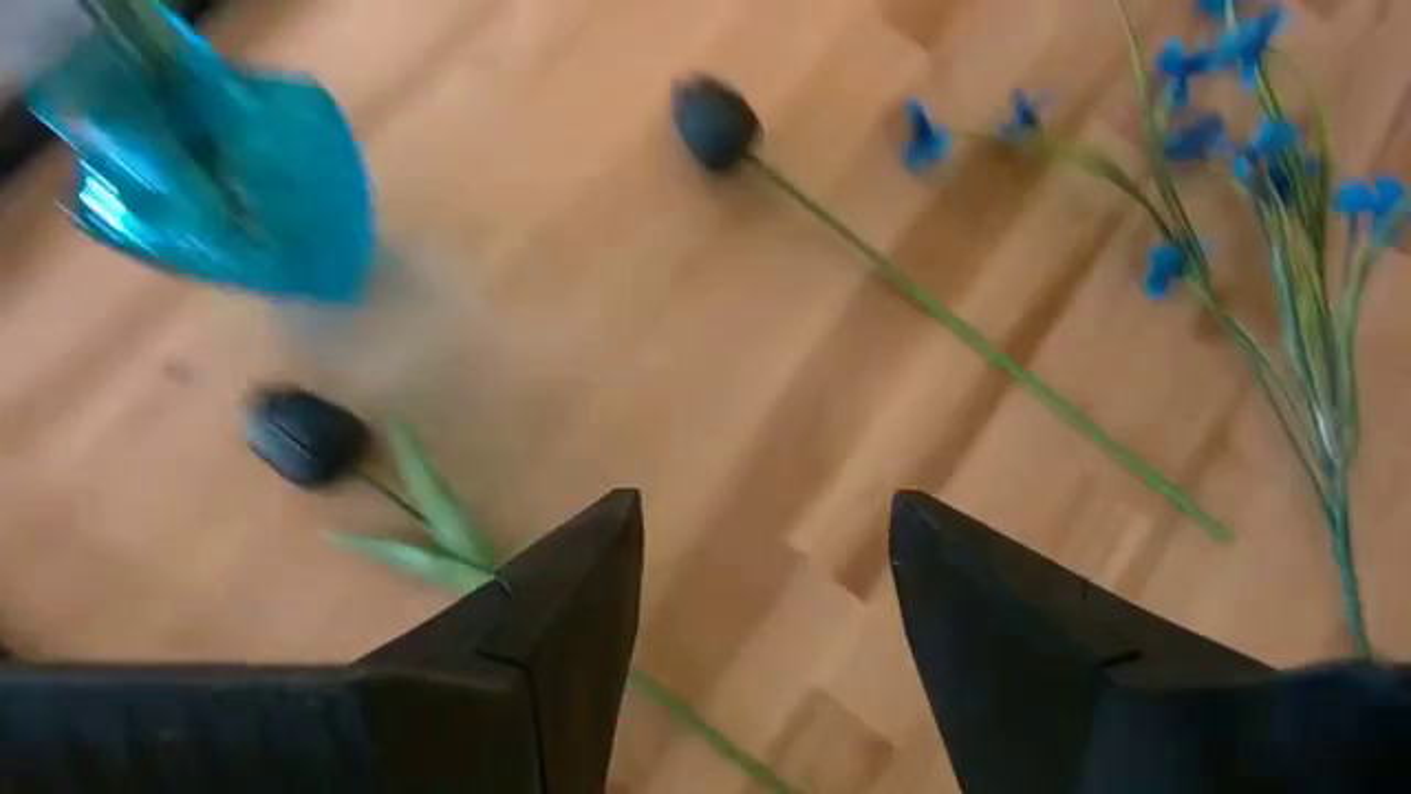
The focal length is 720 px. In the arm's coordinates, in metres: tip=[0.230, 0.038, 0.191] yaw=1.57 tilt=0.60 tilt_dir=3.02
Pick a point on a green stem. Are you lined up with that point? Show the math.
Green stem: at (878, 261)
Spot straight below the gripper: (695, 566)
Offset right in the image: about 0.088 m
Offset up in the image: about 0.144 m
Image right, in the arm's axes = (cos(yaw), sin(yaw)) = (cos(1.57), sin(1.57)) = (0.001, 1.000)
Image up, in the arm's axes = (-sin(yaw), cos(yaw)) = (-1.000, 0.001)
Move = offset right * image right + offset up * image up = 0.088 * (0.001, 1.000) + 0.144 * (-1.000, 0.001) = (-0.144, 0.088) m
Goal = tip + move = (0.230, 0.038) + (-0.144, 0.088) = (0.086, 0.126) m
Length of the move = sqrt((-0.144)^2 + 0.088^2) = 0.169 m
Lined up (within 0.02 m)? 0.169 >= 0.02, so no
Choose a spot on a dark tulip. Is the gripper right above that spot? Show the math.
Dark tulip: at (717, 122)
Spot straight below the gripper: (695, 566)
Offset right in the image: about 0.007 m
Offset up in the image: about 0.198 m
Image right, in the arm's axes = (cos(yaw), sin(yaw)) = (cos(1.57), sin(1.57)) = (0.001, 1.000)
Image up, in the arm's axes = (-sin(yaw), cos(yaw)) = (-1.000, 0.001)
Move = offset right * image right + offset up * image up = 0.007 * (0.001, 1.000) + 0.198 * (-1.000, 0.001) = (-0.198, 0.007) m
Goal = tip + move = (0.230, 0.038) + (-0.198, 0.007) = (0.032, 0.045) m
Length of the move = sqrt((-0.198)^2 + 0.007^2) = 0.198 m
Lined up (within 0.02 m)? 0.198 >= 0.02, so no
